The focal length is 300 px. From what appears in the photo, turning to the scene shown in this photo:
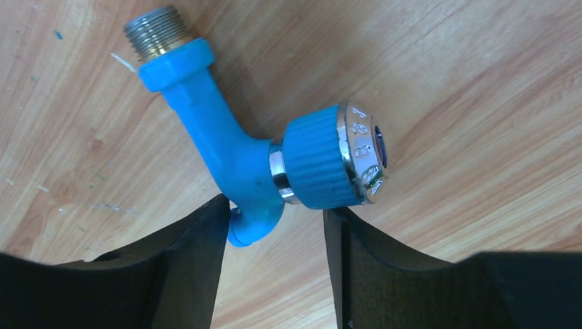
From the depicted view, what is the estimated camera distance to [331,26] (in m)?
0.110

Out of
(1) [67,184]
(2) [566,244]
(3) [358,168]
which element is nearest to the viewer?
(3) [358,168]

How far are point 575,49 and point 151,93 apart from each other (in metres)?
0.162

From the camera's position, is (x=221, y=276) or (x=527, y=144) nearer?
(x=527, y=144)

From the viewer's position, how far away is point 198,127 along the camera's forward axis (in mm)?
112

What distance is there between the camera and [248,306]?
8.14 inches

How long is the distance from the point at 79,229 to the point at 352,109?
0.616 feet

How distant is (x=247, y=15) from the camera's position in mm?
112

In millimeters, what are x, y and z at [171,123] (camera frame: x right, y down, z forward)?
(-56, -19, 140)

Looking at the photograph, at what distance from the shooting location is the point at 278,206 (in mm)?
126

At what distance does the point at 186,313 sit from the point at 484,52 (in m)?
0.133

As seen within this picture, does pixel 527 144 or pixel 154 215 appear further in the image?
pixel 154 215

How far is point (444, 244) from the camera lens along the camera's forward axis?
0.154 m

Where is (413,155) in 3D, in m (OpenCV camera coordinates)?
(0.053, -0.004, 0.132)

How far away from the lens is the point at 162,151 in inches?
5.88

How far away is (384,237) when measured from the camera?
0.310 ft

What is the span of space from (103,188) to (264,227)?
3.98 inches

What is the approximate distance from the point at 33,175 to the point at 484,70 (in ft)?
0.755

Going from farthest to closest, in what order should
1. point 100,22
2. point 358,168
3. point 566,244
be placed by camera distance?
point 566,244
point 100,22
point 358,168

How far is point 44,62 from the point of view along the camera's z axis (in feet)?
0.437

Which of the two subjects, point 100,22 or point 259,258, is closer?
point 100,22

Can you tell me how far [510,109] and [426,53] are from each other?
0.133ft

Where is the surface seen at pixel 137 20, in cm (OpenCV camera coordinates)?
(-5.0, -4.7, 9.8)
